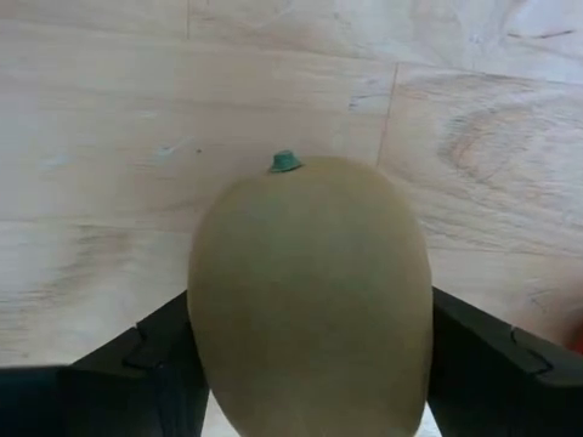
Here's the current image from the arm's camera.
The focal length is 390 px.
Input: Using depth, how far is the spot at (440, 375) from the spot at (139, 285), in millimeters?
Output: As the crow flies, the spot at (440, 375) to the spot at (139, 285) is 73 millimetres.
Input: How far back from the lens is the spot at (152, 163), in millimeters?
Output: The camera is separated from the spot at (152, 163) by 85 millimetres.
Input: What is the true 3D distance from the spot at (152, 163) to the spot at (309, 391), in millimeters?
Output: The vector from the spot at (152, 163) to the spot at (309, 391) has a length of 57 millimetres.
